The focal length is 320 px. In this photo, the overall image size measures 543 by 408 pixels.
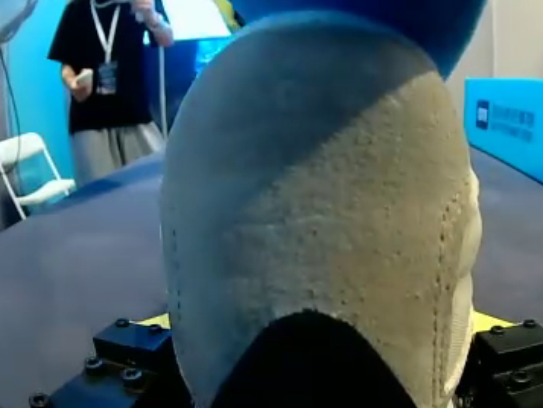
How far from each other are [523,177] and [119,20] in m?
1.282

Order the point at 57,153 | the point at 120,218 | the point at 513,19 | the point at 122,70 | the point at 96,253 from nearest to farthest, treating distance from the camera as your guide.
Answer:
the point at 96,253
the point at 120,218
the point at 122,70
the point at 513,19
the point at 57,153

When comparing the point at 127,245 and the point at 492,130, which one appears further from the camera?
the point at 492,130

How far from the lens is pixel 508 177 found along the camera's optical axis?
1.119 feet

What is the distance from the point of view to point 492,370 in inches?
2.27

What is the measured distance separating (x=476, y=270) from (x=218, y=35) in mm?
1848

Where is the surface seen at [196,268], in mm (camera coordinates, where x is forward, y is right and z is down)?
(64, -16, 13)

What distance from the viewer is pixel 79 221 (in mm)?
292

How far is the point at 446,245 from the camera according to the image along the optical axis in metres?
0.055

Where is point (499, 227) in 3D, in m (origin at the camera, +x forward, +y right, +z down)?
(0.219, 0.190, 0.022)

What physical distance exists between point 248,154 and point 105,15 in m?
1.262

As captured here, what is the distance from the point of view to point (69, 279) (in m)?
0.194

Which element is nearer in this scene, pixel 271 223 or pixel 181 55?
pixel 271 223

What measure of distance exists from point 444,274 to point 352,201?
0.025 meters

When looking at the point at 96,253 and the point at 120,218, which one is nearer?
the point at 96,253

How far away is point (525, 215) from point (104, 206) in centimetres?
44.0

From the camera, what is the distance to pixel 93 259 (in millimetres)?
220

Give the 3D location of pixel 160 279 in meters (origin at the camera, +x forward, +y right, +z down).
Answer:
(0.197, -0.074, 0.049)

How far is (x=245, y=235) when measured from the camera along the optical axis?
59 mm

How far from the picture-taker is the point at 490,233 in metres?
0.212

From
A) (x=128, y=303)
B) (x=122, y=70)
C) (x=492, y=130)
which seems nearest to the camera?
(x=128, y=303)

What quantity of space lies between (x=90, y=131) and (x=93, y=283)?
44.36 inches

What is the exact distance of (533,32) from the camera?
1.218 m
